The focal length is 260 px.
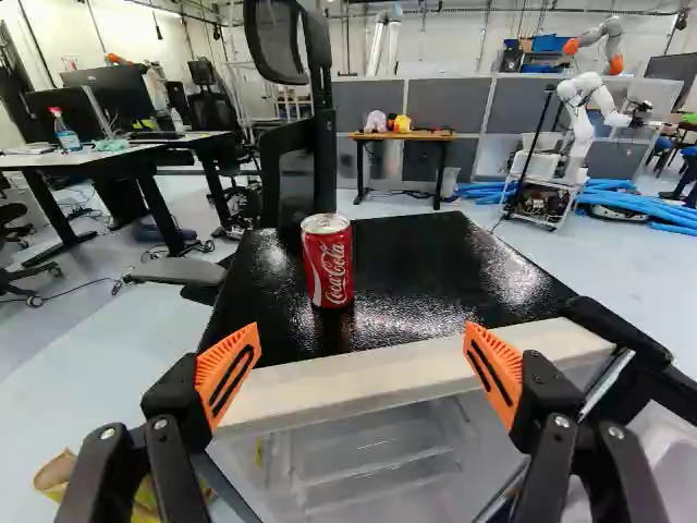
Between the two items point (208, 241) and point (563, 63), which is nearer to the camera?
point (208, 241)

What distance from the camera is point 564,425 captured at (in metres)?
0.104

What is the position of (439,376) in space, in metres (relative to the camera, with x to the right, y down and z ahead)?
(0.075, 0.097, 0.244)

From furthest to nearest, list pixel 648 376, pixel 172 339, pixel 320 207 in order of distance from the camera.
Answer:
pixel 172 339 > pixel 320 207 > pixel 648 376

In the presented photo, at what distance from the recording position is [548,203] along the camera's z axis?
2.270 metres

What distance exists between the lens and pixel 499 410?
0.442 ft

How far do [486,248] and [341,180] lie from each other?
125.81 inches

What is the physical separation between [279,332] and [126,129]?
2.272 meters

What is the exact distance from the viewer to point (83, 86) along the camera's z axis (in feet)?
4.827

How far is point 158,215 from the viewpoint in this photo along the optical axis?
1.743m

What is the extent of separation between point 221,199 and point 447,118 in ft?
7.950

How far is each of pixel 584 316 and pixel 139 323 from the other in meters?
1.862

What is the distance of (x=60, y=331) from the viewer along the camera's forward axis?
137.6cm

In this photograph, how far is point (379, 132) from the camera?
2.685 metres

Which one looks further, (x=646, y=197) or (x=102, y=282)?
(x=646, y=197)

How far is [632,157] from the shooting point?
2.656 metres

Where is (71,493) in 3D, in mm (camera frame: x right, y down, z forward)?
(-92, 70, 78)

